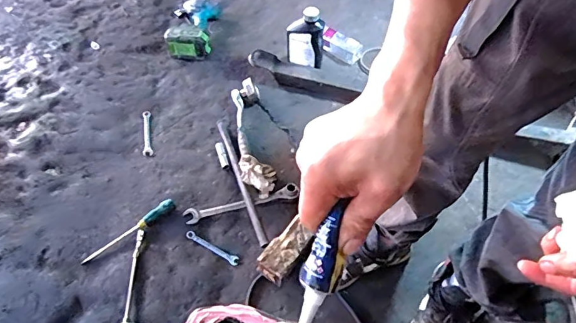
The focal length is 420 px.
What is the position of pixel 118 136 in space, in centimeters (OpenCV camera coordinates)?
(-47.9, -7.1, 118.3)

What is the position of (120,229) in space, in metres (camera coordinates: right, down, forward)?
(-0.401, 0.163, 1.001)

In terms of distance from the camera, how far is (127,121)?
1.219 metres

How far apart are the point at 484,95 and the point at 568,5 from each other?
12.3cm

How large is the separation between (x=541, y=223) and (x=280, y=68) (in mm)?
917

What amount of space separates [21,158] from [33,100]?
0.749 ft

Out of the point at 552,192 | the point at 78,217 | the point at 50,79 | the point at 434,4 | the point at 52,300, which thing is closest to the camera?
the point at 434,4

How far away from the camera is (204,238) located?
1.004 m

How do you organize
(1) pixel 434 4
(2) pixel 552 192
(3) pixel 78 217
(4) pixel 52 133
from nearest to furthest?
(1) pixel 434 4
(2) pixel 552 192
(3) pixel 78 217
(4) pixel 52 133

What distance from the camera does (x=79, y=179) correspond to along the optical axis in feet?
3.571

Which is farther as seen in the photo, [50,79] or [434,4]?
[50,79]

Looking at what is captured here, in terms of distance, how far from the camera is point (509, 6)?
1.401 ft

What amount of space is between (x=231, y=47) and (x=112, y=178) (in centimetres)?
61.0

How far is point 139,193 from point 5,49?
29.91 inches

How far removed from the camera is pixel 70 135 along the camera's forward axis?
116.0cm

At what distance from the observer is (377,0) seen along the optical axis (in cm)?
163.2

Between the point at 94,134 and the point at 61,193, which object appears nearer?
the point at 61,193

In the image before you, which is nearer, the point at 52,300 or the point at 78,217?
the point at 52,300

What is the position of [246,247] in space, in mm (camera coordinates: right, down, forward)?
(-99, 204, 1003)

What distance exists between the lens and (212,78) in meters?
1.350

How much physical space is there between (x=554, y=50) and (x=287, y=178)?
77.3cm

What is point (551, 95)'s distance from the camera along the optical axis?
490 mm

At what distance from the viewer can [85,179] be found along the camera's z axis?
109.1 cm
